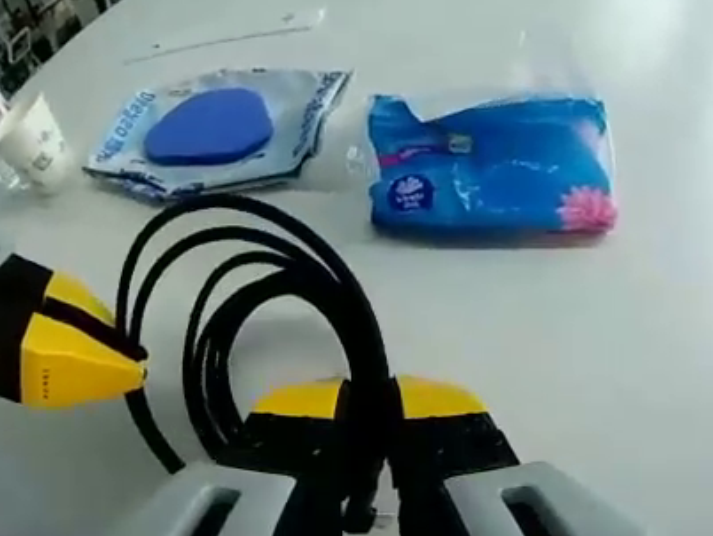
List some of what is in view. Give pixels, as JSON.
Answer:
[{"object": "white table", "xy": [685, 313]}]

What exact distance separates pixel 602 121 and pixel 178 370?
256 millimetres

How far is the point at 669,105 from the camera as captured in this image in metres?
0.223

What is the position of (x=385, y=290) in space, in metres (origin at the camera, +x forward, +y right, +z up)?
(0.184, 0.014, -0.011)

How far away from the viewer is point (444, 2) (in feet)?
1.139

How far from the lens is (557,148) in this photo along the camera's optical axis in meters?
0.170

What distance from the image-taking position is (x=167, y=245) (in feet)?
0.712

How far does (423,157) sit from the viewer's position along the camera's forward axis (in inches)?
7.27

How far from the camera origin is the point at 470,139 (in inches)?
7.31

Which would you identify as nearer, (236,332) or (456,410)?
(456,410)

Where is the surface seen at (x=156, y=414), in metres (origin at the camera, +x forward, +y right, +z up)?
(0.165, -0.101, -0.079)

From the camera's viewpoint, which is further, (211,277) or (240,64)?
(240,64)

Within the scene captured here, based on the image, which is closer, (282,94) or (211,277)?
(211,277)

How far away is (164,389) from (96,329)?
0.210 ft

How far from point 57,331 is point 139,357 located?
37mm

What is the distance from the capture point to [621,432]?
0.424 ft

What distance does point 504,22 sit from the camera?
311 millimetres

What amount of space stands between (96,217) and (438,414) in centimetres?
28.1
